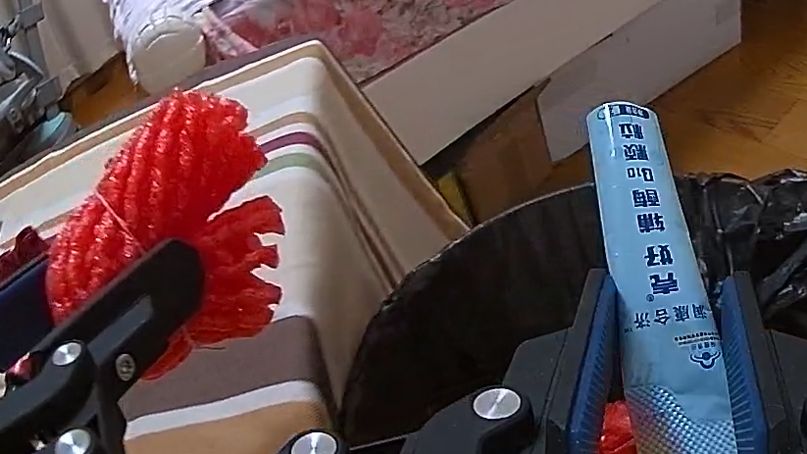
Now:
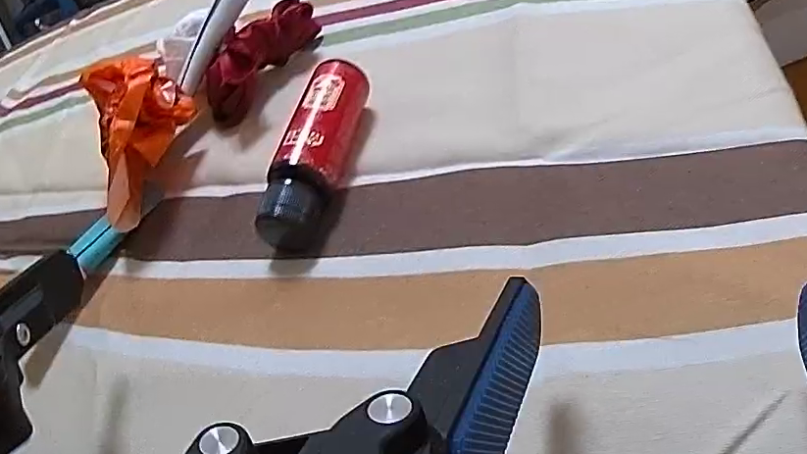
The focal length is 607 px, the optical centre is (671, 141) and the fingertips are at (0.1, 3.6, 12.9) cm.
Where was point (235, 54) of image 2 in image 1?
out of view
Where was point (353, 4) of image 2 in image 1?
[70, 224]
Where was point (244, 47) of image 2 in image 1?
out of view
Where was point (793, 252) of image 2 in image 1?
[263, 419]
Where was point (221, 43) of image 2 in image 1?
out of view
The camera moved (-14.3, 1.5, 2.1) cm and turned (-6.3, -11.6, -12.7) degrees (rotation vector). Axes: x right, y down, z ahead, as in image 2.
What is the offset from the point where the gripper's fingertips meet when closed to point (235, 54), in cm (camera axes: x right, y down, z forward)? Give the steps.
Match in image 1: out of view, so can't triangulate
Depth by eye ≈ 19.6 cm
Right of the camera ≈ -17.5 cm
Down from the camera ≈ -3.5 cm
Offset = (right, down, depth) - fingertips = (-17.5, -3.5, 19.6) - (0.1, 3.6, 12.9) = (-17.6, -7.1, 6.7) cm
Is that point where the fingertips would close? no
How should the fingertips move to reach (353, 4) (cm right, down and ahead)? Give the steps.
Match in image 1: (70, 224)
Lens distortion: too large to triangulate
Depth by eye ≈ 26.9 cm
Right of the camera ≈ -16.0 cm
Down from the camera ≈ -6.9 cm
Offset = (right, down, depth) - fingertips = (-16.0, -6.9, 26.9) - (0.1, 3.6, 12.9) = (-16.1, -10.5, 14.0) cm
Is that point where the fingertips would close? no
